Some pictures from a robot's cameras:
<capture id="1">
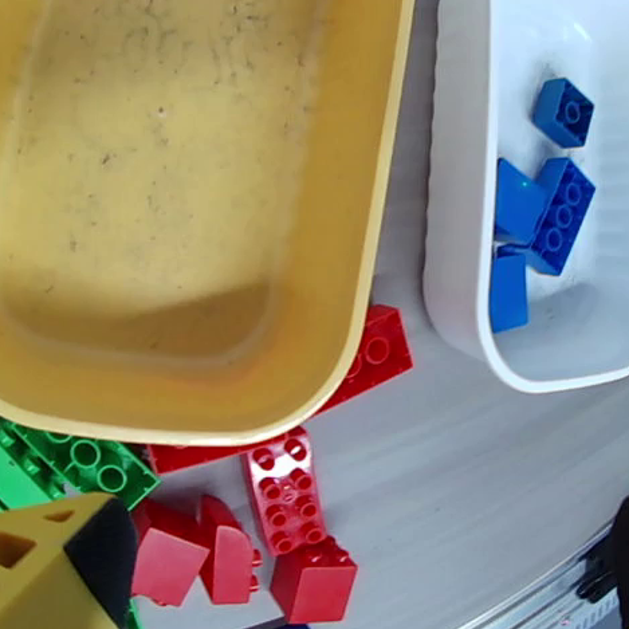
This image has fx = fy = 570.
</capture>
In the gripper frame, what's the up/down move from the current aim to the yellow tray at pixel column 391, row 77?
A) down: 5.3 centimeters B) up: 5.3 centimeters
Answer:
B)
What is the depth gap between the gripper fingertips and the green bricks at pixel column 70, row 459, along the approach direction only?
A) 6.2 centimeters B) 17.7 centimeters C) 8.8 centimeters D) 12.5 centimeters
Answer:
C)
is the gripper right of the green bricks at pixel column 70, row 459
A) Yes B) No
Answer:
A)
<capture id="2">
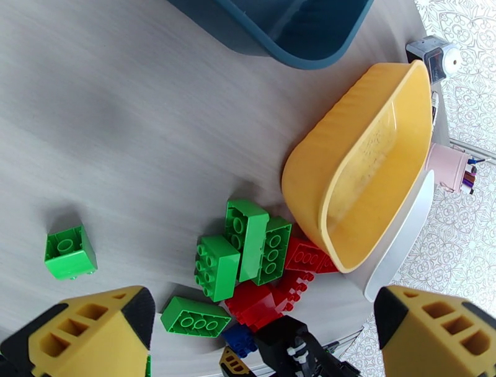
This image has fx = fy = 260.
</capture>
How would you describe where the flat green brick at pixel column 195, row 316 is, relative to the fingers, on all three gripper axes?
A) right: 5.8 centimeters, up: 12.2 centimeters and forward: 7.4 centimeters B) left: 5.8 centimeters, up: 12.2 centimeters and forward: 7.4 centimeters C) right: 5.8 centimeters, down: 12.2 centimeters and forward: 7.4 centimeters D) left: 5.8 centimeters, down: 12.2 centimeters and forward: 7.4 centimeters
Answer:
D)
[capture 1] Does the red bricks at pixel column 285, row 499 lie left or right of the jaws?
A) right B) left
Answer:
B)
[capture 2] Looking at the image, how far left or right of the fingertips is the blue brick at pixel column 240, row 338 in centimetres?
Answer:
Left: 2.0 centimeters
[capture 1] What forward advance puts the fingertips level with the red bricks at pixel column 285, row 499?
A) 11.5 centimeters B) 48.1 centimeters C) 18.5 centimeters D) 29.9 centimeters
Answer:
A)
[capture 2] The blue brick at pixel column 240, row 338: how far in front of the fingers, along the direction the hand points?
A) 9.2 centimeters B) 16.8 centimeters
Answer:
A)
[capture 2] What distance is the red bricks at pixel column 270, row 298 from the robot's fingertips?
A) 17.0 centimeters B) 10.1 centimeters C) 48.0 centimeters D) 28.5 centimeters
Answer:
A)
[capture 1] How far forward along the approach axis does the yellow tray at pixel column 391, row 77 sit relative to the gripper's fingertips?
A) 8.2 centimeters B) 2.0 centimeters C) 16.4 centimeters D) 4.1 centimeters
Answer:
C)
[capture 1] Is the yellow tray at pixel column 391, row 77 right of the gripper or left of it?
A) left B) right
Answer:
B)
